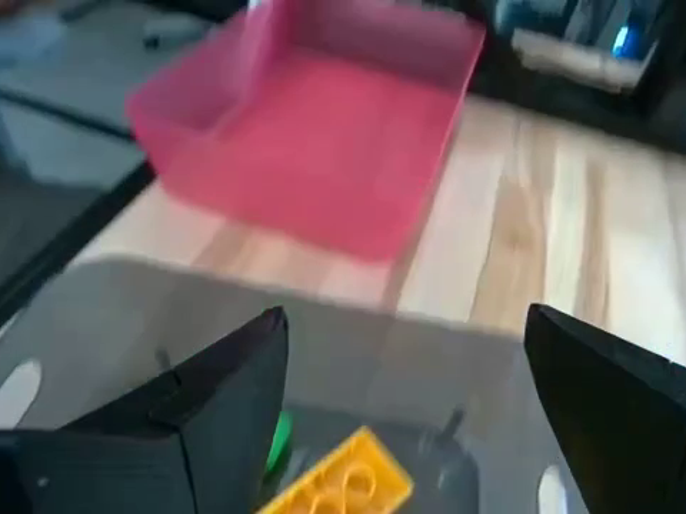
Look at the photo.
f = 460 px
> What is the distance between pixel (498, 129) and the yellow block @ (340, 479), measured point to point, in cm?
33.6 cm
> What is the distance between pixel (202, 107) and pixel (539, 301), measured point to point, in cm?
27.0 cm
> What is the distance between pixel (586, 106) and pixel (103, 323), measured point to point, in cm?
42.9 cm
> What is the distance between pixel (485, 139) and pixel (512, 390), measured point to point, in cm?
23.6 cm
